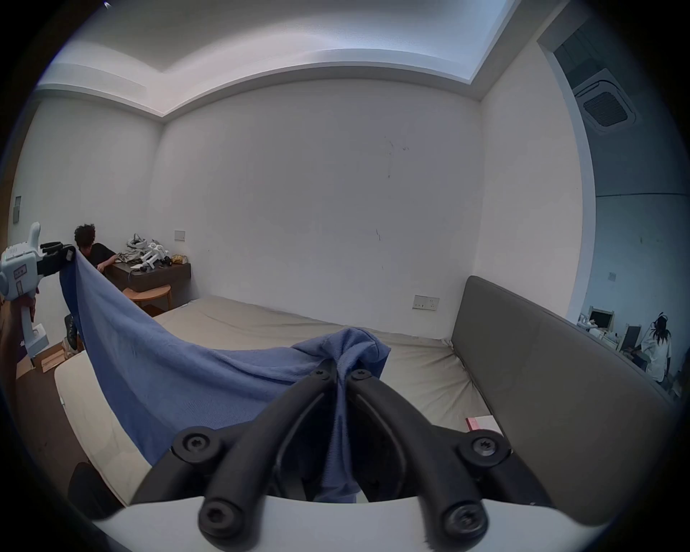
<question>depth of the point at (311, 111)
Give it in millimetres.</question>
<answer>1156 mm</answer>
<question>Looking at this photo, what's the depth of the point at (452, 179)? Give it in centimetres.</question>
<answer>112.2 cm</answer>
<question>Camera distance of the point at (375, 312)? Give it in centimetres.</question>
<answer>136.2 cm</answer>
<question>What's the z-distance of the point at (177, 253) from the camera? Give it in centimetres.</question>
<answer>154.5 cm</answer>
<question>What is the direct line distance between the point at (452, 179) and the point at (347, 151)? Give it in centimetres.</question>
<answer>71.8 cm</answer>
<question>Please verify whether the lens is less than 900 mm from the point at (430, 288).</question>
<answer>No</answer>
